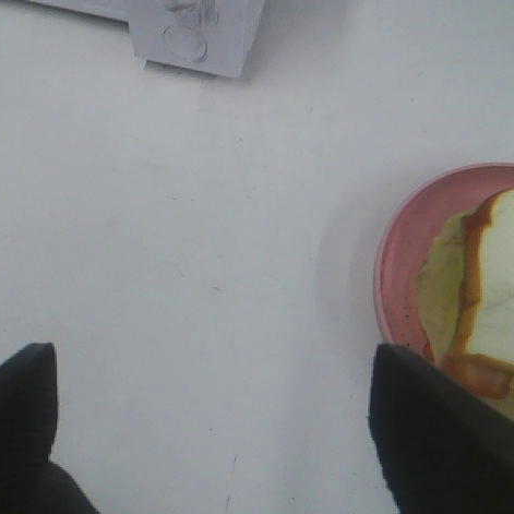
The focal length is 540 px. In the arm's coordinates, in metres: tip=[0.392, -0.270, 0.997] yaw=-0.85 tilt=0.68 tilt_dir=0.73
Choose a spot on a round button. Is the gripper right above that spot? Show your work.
Round button: at (184, 40)
Going straight down, the gripper lands at: (210, 407)
Offset right in the image ≈ -0.020 m
Offset up in the image ≈ 0.277 m
Image right, in the arm's axes = (cos(yaw), sin(yaw)) = (cos(-0.85), sin(-0.85)) = (0.660, -0.751)
Image up, in the arm's axes = (-sin(yaw), cos(yaw)) = (0.751, 0.660)
Move = offset right * image right + offset up * image up = -0.020 * (0.660, -0.751) + 0.277 * (0.751, 0.660) = (0.195, 0.198) m
Target = tip + move = (0.392, -0.270) + (0.195, 0.198) = (0.587, -0.072) m
Length of the move = sqrt(0.195^2 + 0.198^2) = 0.278 m
Lined up (within 0.02 m)? 0.278 >= 0.02, so no
